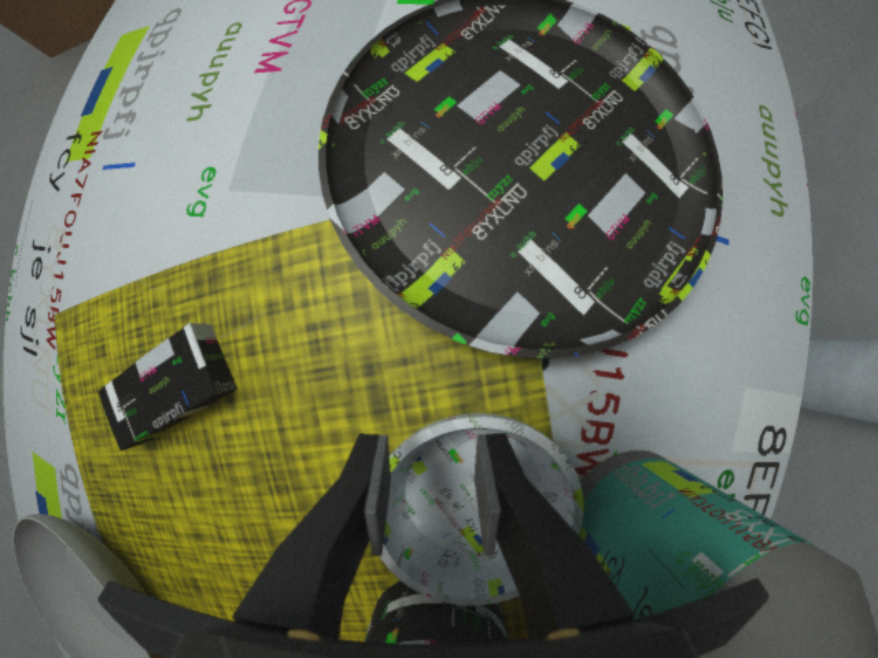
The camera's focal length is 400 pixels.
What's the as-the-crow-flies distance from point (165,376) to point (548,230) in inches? 7.4
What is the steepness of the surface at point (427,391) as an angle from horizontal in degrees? 0
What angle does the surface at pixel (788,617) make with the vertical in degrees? 30
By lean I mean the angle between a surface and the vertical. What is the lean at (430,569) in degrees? 13
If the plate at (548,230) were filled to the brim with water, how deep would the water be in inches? 0.6
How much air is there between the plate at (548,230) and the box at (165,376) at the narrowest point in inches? 3.2
